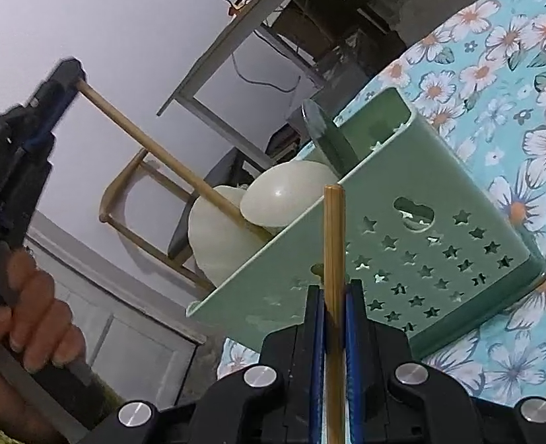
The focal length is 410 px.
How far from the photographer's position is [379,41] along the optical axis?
124.2 cm

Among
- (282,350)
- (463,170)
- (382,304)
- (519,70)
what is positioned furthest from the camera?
(519,70)

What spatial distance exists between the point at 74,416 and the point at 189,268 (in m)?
1.370

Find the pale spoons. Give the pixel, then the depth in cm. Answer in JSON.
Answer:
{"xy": [280, 188], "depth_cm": 21.7}

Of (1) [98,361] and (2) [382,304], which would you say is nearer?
(2) [382,304]

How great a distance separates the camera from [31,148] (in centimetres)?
23.1

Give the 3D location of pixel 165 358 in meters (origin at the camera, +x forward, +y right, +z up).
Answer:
(1.720, -0.496, -0.611)

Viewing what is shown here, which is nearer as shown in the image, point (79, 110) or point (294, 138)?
point (79, 110)

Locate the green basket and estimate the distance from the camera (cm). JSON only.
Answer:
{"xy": [401, 249], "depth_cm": 20.6}

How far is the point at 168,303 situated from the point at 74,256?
1.425 ft

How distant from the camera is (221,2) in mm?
2148

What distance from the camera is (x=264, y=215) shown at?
0.217 m

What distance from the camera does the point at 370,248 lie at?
20.7 centimetres

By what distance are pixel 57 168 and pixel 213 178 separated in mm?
618

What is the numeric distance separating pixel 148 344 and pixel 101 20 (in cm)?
150.8

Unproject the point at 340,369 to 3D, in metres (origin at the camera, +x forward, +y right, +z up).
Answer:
(0.114, 0.019, -0.044)

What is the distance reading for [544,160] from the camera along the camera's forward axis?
0.243 metres

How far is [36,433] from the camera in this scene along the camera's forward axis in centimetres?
18.1

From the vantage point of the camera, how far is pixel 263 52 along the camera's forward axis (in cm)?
200.7
